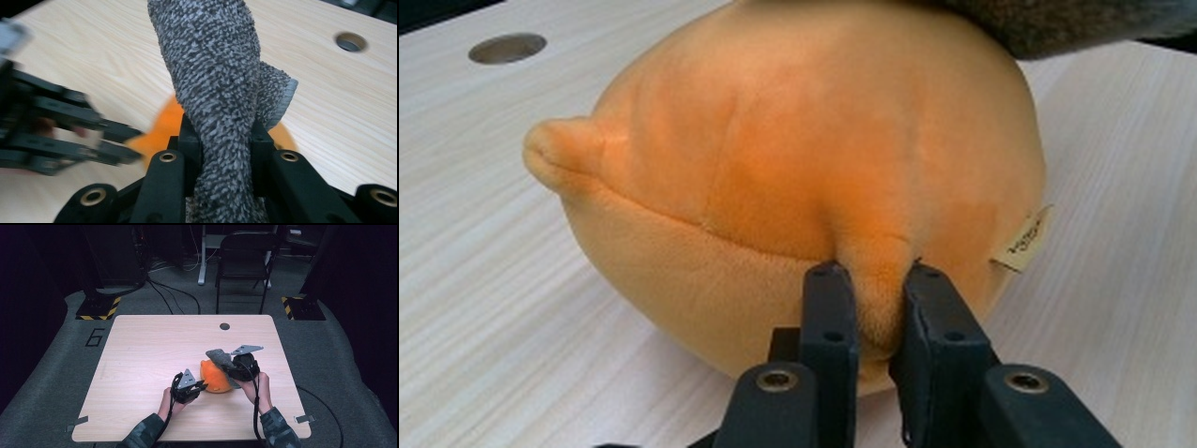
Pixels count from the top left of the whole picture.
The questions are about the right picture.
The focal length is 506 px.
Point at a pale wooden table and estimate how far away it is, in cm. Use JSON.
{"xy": [441, 302], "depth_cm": 19.3}
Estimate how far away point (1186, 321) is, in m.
0.186
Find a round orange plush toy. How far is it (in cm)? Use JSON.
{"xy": [801, 175], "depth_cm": 9.7}
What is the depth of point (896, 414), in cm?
16.2
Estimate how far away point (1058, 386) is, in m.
0.068
